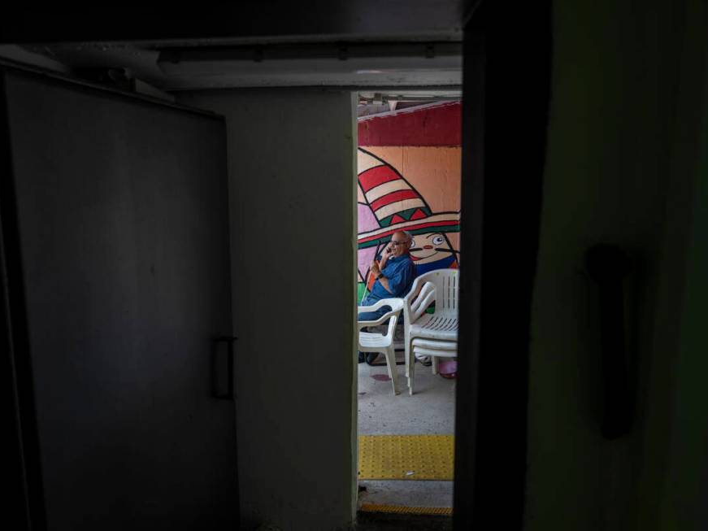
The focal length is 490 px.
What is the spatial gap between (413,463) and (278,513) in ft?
3.93

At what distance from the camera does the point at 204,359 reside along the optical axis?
6.47ft

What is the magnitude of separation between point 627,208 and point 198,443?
1786 millimetres

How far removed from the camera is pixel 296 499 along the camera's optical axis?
257 cm

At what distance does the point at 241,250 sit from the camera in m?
2.39

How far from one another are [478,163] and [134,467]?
54.7 inches

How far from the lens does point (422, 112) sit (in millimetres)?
5532

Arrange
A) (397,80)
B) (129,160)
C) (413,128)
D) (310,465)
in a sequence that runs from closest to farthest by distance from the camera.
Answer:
(129,160) → (397,80) → (310,465) → (413,128)

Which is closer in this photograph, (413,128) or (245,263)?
(245,263)

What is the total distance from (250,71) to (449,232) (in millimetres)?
4353

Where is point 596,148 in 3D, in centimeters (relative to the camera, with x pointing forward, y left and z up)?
(68, -33, 16)

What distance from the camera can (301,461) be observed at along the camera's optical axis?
2.54m

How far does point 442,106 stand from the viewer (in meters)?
5.52

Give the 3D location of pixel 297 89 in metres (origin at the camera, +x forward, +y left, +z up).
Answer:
(2.28, 0.26, 0.81)

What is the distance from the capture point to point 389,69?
5.75 ft

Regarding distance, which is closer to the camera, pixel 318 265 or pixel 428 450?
pixel 318 265

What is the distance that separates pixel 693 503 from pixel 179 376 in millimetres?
1548

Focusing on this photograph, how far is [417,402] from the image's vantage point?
4.56 m

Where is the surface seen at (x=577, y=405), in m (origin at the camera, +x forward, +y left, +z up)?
(0.73, -0.32, -0.20)

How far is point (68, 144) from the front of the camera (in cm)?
118

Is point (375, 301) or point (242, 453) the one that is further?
point (375, 301)

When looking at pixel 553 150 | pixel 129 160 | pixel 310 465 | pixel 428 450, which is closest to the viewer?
pixel 553 150

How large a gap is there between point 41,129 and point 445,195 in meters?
5.00
